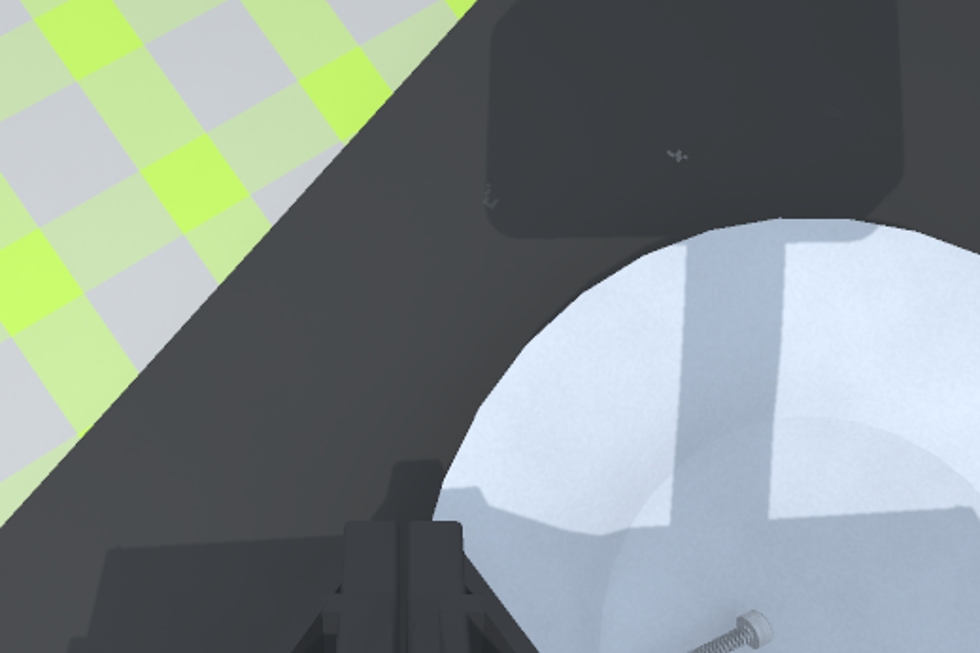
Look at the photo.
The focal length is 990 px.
How far is the bolt from the end effector fingertips? About 5.9 centimeters
Is the plate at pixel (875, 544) on the left or right of the gripper as seen in the photo? Right
Figure out the distance from the fingertips to the spot at pixel (693, 463). About 5.8 centimeters
What's the approach-axis offset to the plate from the fingertips? About 2.3 centimeters
To get my fingers lined up with the spot at pixel (750, 506), which way and how far do I move sideways? Right: 5.9 centimeters
How much approach distance remains between the fingertips and the spot at pixel (750, 506)? About 2.5 centimeters
